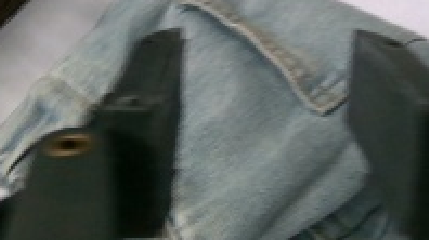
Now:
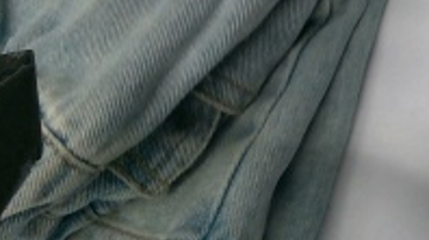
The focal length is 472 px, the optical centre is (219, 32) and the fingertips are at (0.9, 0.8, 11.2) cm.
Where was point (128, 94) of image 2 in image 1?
[252, 222]
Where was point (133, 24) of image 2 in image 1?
[258, 145]
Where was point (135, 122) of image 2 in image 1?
out of view
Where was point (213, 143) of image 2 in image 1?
out of view
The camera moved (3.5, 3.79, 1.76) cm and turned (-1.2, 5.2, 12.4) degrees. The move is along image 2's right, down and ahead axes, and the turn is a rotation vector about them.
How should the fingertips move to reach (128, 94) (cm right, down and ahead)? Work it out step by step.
In image 1: (252, 222)
Lens distortion: small
Corrected for the turn = (252, 222) rotated by (1.2, -5.2, -12.4) degrees = (248, 203)
Disparity in x = 248 - 128 = 120 px
Pixels from centre = 248 - 219 = 29 px
Depth = (focal length · move right - pixels from centre · move ahead) / disparity = (472 · 3.5 - 29 · 1.76) / 120 = (1652 - 51.04) / 120 = 1600.96 / 120 = 13.3 cm
Right of the camera = (x - centre x) · depth / focal length = (128 - 219) · 13.3 / 472 = -2.6 cm
Down from the camera = (y - centre y) · depth / focal length = (94 - 32) · 13.3 / 472 = 1.7 cm
From the fingertips = (right, down, depth) - fingertips = (-2.6, 1.7, 13.3) - (0.9, 0.8, 11.2) = (-3.5, 0.9, 2.1) cm
Between the fingers? no
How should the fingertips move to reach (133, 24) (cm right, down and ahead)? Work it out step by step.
In image 1: (258, 145)
Lens distortion: small
Corrected for the turn = (258, 145) rotated by (1.2, -5.2, -12.4) degrees = (237, 128)
Disparity in x = 237 - 133 = 104 px
Pixels from centre = 237 - 219 = 18 px
Depth = (focal length · move right - pixels from centre · move ahead) / disparity = (472 · 3.5 - 18 · 1.76) / 104 = (1652 - 31.68) / 104 = 1620.32 / 104 = 15.6 cm
Right of the camera = (x - centre x) · depth / focal length = (133 - 219) · 15.6 / 472 = -2.8 cm
Down from the camera = (y - centre y) · depth / focal length = (24 - 32) · 15.6 / 472 = -0.3 cm
From the fingertips = (right, down, depth) - fingertips = (-2.8, -0.3, 15.6) - (0.9, 0.8, 11.2) = (-3.7, -1.1, 4.4) cm
Between the fingers? no
